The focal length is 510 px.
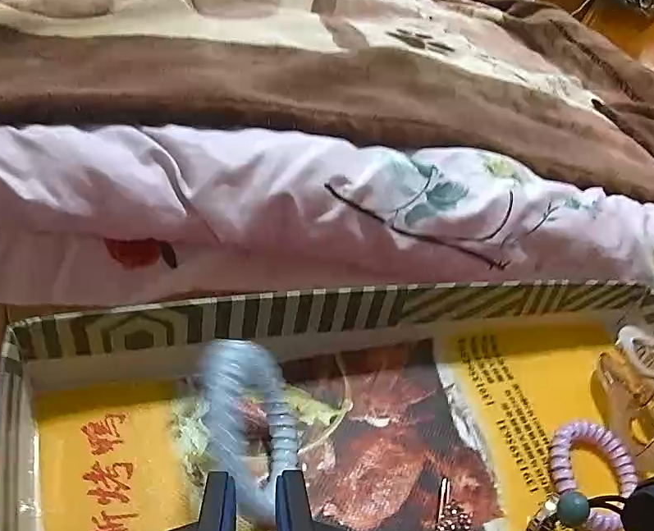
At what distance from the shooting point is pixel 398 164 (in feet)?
1.520

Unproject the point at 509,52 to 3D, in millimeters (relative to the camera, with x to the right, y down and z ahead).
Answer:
(471, -550, 1145)

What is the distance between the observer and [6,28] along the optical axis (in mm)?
490

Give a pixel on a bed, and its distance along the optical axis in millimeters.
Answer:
[182, 173], 403 millimeters

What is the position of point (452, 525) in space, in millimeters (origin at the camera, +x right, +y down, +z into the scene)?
(47, 90, 159)

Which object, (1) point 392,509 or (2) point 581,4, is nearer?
(1) point 392,509

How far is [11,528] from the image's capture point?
0.348ft

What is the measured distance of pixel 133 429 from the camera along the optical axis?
0.160 m

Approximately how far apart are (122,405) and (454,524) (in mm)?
128

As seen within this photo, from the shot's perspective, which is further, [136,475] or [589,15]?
[589,15]

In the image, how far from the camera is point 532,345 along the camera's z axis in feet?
0.790

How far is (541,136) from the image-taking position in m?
0.687

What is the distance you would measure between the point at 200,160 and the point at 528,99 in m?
0.641

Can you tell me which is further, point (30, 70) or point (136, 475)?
point (30, 70)

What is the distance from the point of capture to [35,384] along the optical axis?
0.511 ft

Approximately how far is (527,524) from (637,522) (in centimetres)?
4.7

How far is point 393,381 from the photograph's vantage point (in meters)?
0.204

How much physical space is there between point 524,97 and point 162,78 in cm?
61.2
